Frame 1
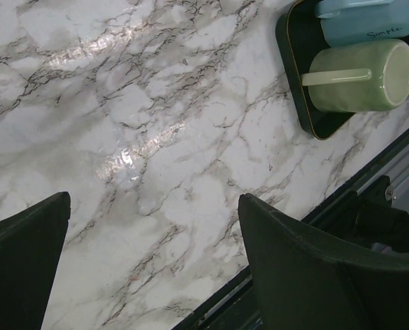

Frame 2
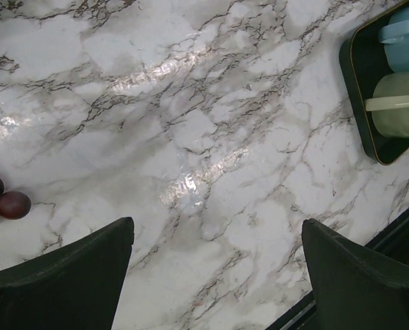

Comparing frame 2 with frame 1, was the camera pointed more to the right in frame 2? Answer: no
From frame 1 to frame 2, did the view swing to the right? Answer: no
